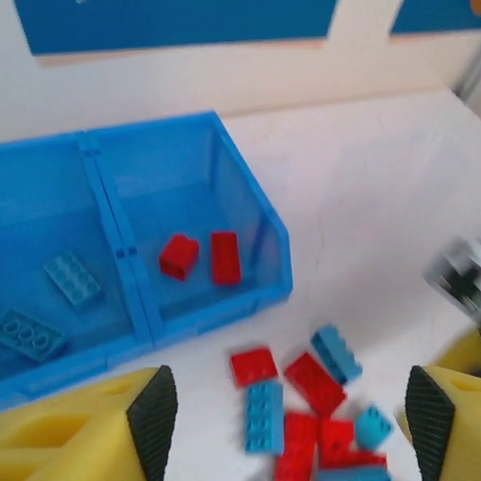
If you cropped rows off the top of the photo one at a time, which of the red lego near [177, 260] or the light blue brick near [265, 396] would disappear first?
the red lego
From the camera, which is not to the right of the other, the red lego near [177, 260] or the light blue brick near [265, 396]?
the red lego
Suppose I rotate this shot 90° clockwise to make it portrait. Will the red lego near [177, 260] sit lower or higher in the frame than the light blue brick near [265, 396]?
higher
